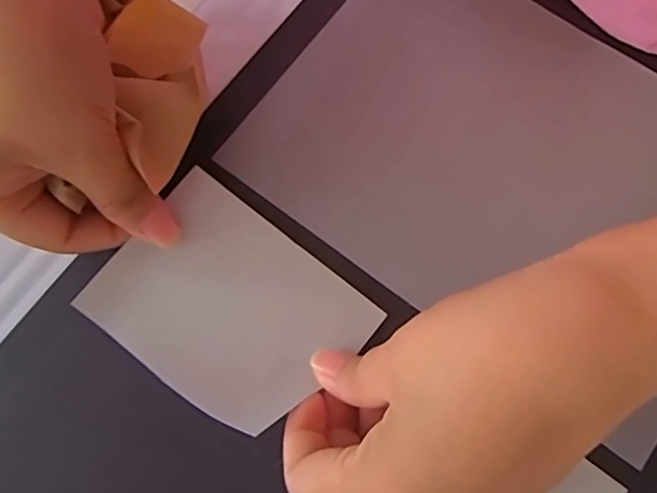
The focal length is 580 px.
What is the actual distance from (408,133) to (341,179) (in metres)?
0.04

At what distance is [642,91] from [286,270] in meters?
0.18

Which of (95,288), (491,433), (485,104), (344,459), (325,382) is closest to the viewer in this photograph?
(491,433)

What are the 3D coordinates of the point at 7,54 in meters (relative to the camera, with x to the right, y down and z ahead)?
(-0.102, -0.062, 0.193)

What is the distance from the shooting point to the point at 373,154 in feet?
0.95

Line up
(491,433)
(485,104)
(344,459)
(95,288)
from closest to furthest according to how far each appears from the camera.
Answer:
(491,433) < (344,459) < (95,288) < (485,104)

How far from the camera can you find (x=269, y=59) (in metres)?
0.28

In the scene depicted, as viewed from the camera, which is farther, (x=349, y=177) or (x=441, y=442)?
(x=349, y=177)

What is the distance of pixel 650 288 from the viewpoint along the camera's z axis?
0.15 metres

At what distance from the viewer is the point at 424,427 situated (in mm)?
162

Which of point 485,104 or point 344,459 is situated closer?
point 344,459

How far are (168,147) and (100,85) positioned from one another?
0.03 metres

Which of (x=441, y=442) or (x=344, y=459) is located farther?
(x=344, y=459)

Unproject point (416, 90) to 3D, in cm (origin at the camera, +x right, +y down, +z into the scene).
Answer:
(4.4, -7.8, 28.7)

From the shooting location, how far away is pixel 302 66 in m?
0.28

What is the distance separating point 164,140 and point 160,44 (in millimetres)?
68

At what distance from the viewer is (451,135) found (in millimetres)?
285

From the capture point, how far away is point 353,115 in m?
0.29

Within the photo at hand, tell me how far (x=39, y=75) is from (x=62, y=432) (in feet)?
0.47

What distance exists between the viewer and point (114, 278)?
0.26 m

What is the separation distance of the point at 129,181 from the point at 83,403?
96 millimetres

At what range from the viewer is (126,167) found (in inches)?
9.23

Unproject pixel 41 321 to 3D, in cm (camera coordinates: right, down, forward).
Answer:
(-12.6, 3.3, 26.3)
